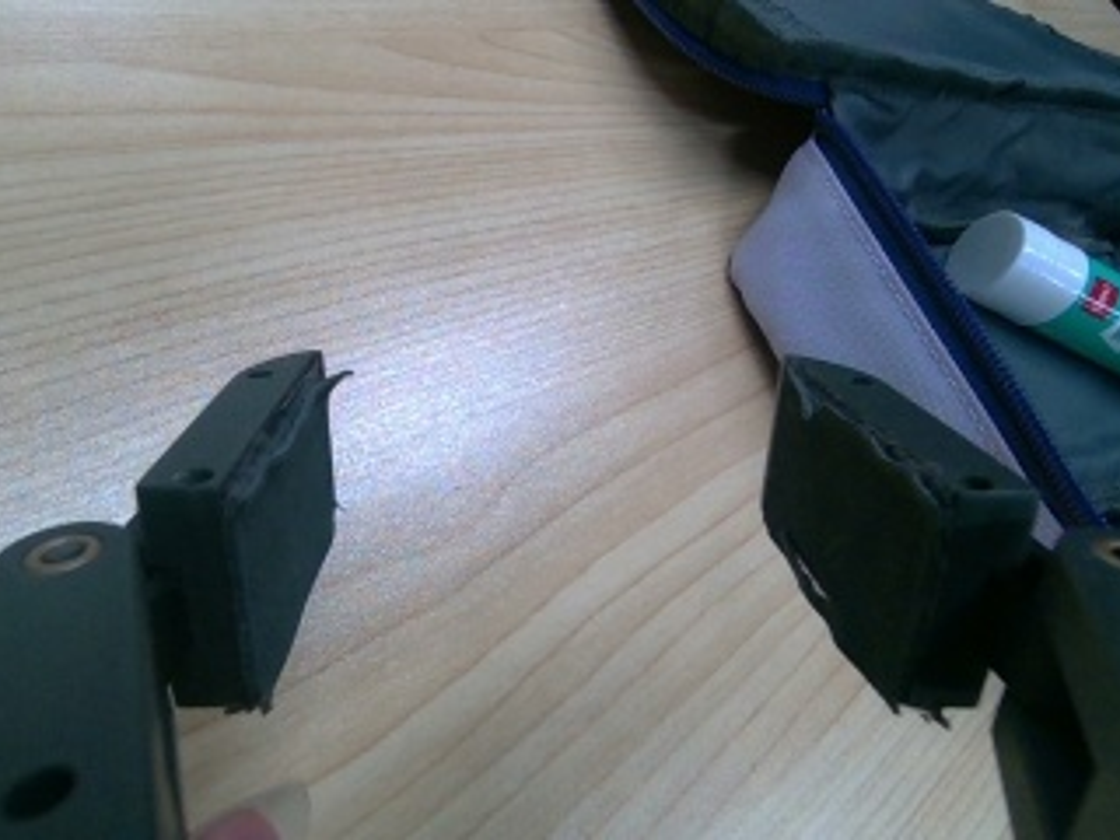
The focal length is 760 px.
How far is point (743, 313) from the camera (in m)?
0.192
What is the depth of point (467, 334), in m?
0.155
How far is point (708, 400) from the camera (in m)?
0.175
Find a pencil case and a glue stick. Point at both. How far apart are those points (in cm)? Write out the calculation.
Pencil case: pixel (981, 117), depth ~ 21.8 cm
Glue stick: pixel (1030, 278), depth ~ 20.9 cm
Gap in the image plane ~ 4.9 cm
Depth gap = 21.8 - 20.9 = 0.9 cm
Distance = sqrt(gap in the image plane**2 + depth gap**2) = sqrt(4.9**2 + 0.9**2) = 5.0 cm
